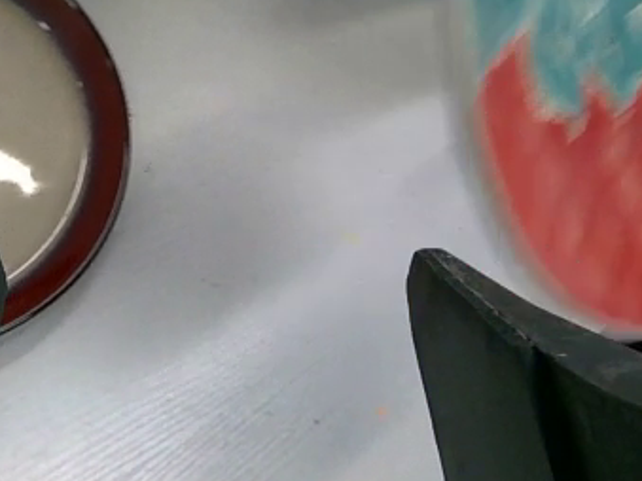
The range from the camera to the spot at pixel [472, 324] is 11 cm.
The distance between the camera and the spot at pixel [29, 125] comes out to 34 cm.
The vector from the spot at pixel [16, 269] to the spot at pixel [29, 125] has a length of 7 cm.
The distance between the lens and the spot at pixel [16, 2] is 34 cm.
